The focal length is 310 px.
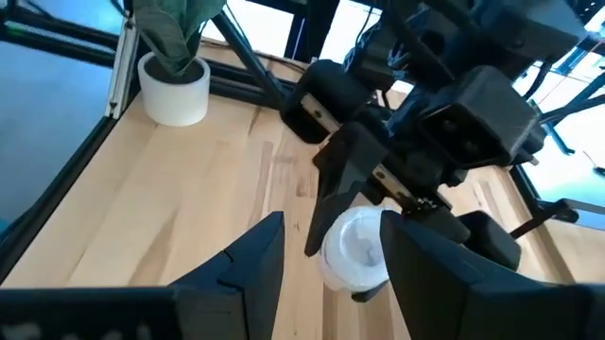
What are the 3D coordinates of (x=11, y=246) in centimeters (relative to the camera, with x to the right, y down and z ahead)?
(-29.8, 7.6, 30.4)

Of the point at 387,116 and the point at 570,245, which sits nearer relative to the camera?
the point at 387,116

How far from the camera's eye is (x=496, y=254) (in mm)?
199

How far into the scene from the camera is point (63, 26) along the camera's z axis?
0.514 m

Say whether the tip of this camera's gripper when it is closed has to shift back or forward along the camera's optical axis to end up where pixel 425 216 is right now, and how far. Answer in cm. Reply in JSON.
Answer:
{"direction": "forward", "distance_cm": 8.7}

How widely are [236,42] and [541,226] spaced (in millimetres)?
466

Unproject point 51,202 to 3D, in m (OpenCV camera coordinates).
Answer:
(-0.292, 0.036, 0.343)

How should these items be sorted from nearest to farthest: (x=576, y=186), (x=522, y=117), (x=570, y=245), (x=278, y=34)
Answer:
(x=522, y=117)
(x=570, y=245)
(x=278, y=34)
(x=576, y=186)

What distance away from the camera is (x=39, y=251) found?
30.8 centimetres

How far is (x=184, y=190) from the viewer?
0.400 m

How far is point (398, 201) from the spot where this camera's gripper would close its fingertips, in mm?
112

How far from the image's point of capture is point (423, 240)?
80 millimetres

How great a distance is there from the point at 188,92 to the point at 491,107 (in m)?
0.386

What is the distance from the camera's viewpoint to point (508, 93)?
6.74 inches

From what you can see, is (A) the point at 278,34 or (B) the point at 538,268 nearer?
(B) the point at 538,268

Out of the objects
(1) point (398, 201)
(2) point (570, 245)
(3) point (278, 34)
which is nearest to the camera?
(1) point (398, 201)

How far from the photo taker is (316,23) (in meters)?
0.826

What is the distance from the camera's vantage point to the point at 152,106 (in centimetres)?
44.3

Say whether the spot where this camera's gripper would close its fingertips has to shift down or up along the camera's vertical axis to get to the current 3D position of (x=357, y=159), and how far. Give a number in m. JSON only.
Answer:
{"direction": "up", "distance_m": 0.025}

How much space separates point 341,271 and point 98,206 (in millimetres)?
344

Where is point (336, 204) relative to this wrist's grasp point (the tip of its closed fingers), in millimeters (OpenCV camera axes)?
(5, 1, 64)

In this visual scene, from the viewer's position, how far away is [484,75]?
0.562 feet

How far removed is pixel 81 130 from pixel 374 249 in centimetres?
45.5

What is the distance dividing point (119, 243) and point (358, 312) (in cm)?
28.4

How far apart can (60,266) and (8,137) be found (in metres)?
0.202

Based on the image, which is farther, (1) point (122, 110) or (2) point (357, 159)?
(1) point (122, 110)

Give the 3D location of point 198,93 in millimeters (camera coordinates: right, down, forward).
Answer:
(-163, -113, 449)
